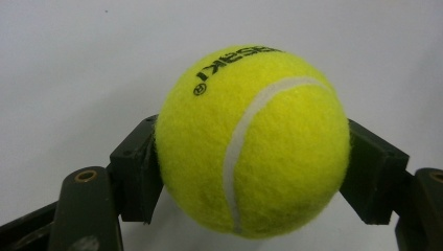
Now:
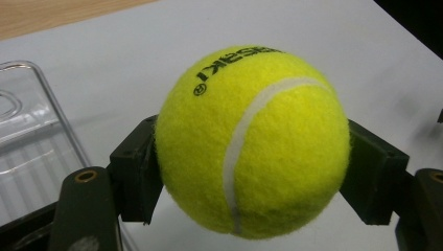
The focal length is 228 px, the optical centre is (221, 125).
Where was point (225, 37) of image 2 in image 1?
[141, 41]
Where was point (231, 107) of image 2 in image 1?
moved
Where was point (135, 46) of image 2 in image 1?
out of view
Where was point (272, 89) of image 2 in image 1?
moved
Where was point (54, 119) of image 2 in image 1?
out of view
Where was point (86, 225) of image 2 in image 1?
on the gripper
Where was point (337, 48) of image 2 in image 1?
[345, 29]
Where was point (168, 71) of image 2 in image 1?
[11, 140]
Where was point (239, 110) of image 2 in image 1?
moved
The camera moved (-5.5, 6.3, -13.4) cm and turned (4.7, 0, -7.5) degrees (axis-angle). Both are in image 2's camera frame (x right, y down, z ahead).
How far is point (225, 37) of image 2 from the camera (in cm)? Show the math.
In image 1: (141, 41)
Lens distortion: small
Without the rotation = (141, 41) rotated by (-4.7, 0, 7.5) degrees = (153, 52)
Shift in x = 153 - 225 = -72 px
Pixels from centre = 153 - 221 = -68 px
Depth = (focal length * move right - pixels from centre * move ahead) / shift = (228 * (-5.5) - (-68) * (-13.4)) / (-72) = (-1254 - 911.2) / (-72) = -2165.2 / (-72) = 30.1 cm
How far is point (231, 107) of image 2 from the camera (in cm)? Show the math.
In image 1: it moved, so can't triangulate
Depth: about 6.0 cm
